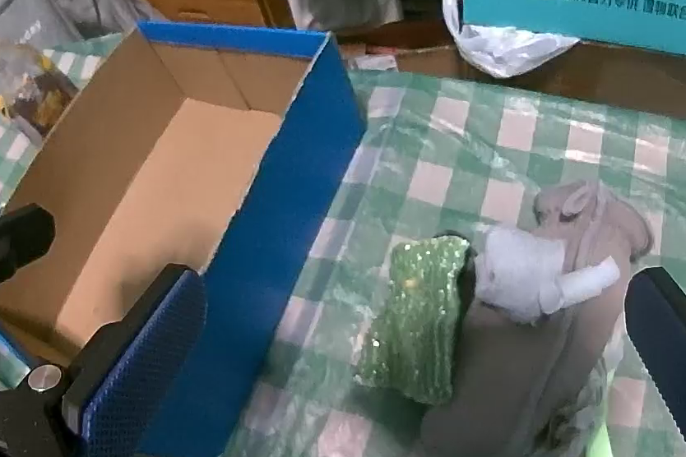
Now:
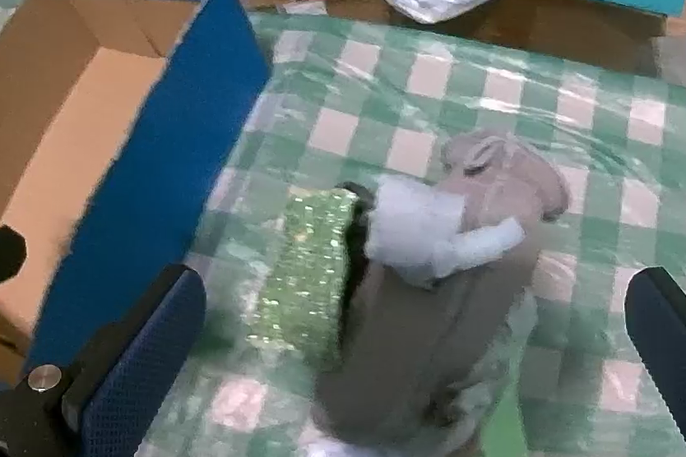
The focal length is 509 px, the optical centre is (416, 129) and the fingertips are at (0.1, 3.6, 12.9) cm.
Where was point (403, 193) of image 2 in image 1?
[510, 240]
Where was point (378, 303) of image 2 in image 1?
[486, 341]
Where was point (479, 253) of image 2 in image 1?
[581, 291]
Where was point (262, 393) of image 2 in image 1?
[368, 429]
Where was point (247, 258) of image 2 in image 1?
[353, 303]
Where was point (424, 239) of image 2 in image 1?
[532, 281]
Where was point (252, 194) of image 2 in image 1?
[355, 243]
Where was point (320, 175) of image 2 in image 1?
[419, 224]
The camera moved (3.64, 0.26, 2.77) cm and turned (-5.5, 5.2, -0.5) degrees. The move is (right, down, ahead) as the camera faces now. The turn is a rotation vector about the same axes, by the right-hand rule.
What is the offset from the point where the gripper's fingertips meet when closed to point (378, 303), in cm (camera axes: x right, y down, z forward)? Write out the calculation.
Match in image 1: (486, 341)
Lens distortion: too large to triangulate
Depth by eye ≈ 27.3 cm
Right of the camera ≈ -2.1 cm
Down from the camera ≈ 9.8 cm
From the fingertips = (right, down, depth) - fingertips = (-2.1, 9.8, 27.3) - (0.1, 3.6, 12.9) = (-2.2, 6.2, 14.4) cm
Between the fingers? no
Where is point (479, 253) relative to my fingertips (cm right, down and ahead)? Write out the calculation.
Match in image 1: (581, 291)
Lens distortion: too large to triangulate
Depth by eye ≈ 25.5 cm
Right of the camera ≈ 3.2 cm
Down from the camera ≈ 6.4 cm
From the fingertips = (right, down, depth) - fingertips = (3.2, 6.4, 25.5) - (0.1, 3.6, 12.9) = (3.1, 2.8, 12.6) cm
Between the fingers? no
